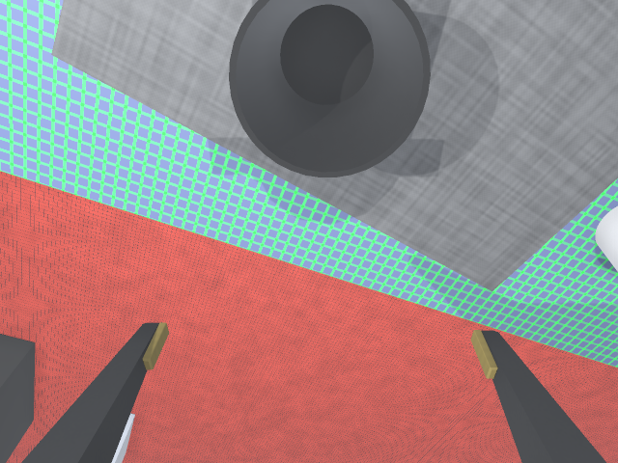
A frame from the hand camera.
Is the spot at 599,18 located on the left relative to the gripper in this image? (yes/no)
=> no
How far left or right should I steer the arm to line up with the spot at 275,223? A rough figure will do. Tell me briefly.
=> Best guess: 3 cm to the left.
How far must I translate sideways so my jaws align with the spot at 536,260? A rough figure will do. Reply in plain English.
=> 17 cm to the right to line up with the spot at 536,260.
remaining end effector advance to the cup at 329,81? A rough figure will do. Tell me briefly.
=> About 16 cm, forward only.
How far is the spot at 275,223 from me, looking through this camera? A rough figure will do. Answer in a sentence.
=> The spot at 275,223 sits about 30 cm away.
